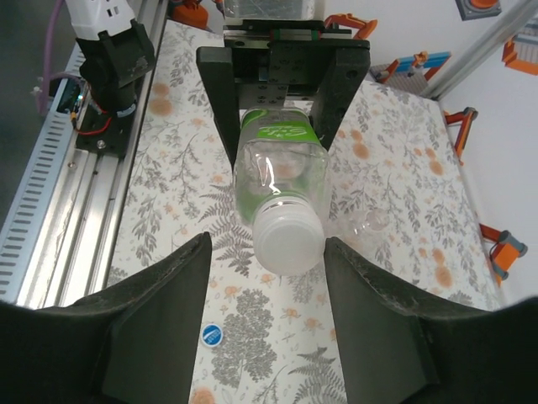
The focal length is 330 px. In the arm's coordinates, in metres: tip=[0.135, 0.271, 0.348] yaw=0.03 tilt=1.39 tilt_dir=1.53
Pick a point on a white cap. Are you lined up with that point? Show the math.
White cap: pixel (288, 244)
Going straight down, the gripper lands at: (266, 243)
Gap right in the image ≈ 0.008 m
Gap up in the image ≈ 0.000 m
Image right, in the arm's axes = (cos(yaw), sin(yaw)) = (cos(0.03), sin(0.03)) = (1.000, 0.030)
Image up, in the arm's axes = (-sin(yaw), cos(yaw)) = (-0.030, 1.000)
Move = gap right · image right + gap up · image up = 0.008 · (1.000, 0.030) + 0.000 · (-0.030, 1.000) = (0.008, 0.000) m
New position = tip + move = (0.135, 0.271) + (0.008, 0.000) = (0.143, 0.271) m
Length of the move = √(0.008² + 0.000²) = 0.008 m
Lined up (within 0.02 m)? 0.008 < 0.02, so yes
